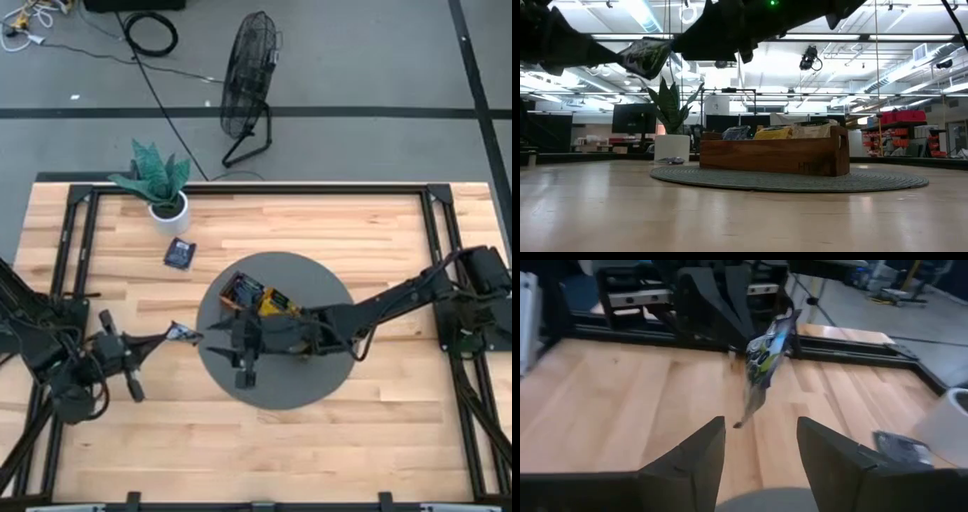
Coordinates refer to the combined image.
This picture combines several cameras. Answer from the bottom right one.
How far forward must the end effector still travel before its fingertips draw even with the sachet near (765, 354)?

About 1.6 inches.

